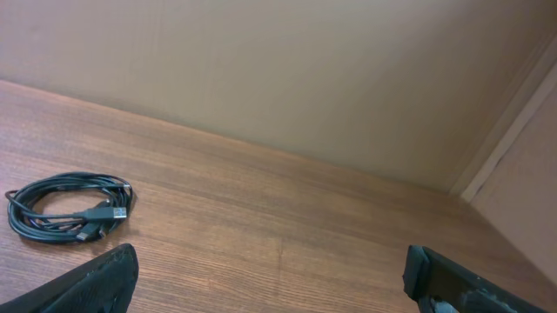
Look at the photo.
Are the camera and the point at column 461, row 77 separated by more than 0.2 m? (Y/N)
Y
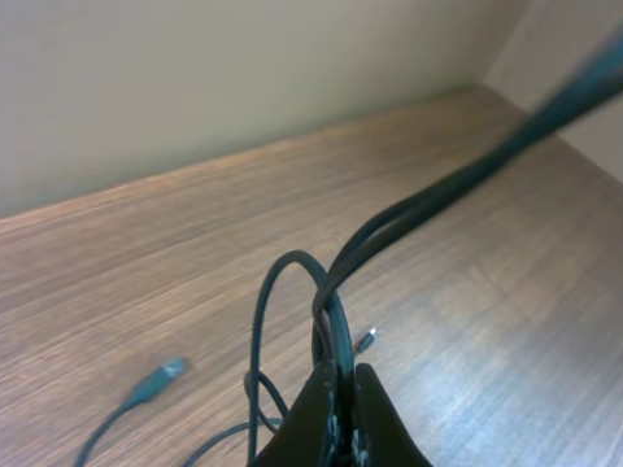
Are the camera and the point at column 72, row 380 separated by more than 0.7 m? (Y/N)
N
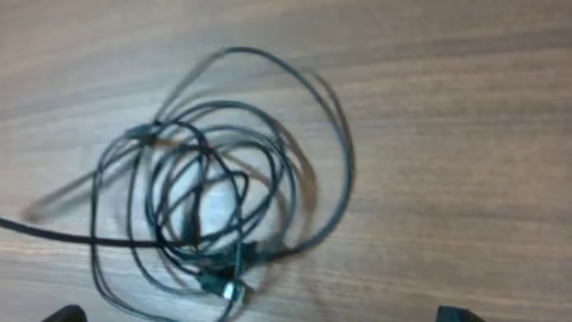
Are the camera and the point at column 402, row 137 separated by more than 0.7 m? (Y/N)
N
